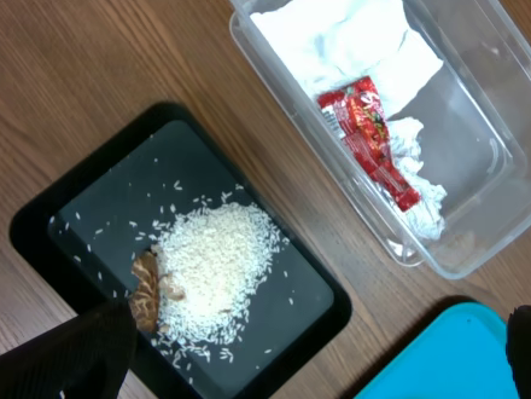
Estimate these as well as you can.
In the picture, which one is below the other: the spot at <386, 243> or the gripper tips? The gripper tips.
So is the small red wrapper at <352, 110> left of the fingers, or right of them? right
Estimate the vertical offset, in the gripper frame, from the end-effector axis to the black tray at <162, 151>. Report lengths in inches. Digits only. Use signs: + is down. 2.7
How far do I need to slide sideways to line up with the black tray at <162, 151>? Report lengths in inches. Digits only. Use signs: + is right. -6.2
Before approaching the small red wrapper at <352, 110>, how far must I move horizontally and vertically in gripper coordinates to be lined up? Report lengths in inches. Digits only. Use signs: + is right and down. 1.1, 1.3
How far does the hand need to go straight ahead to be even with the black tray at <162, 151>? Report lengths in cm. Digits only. 28.5
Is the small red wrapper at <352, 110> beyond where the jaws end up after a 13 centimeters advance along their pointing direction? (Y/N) Y.
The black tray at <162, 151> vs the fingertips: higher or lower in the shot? Higher.
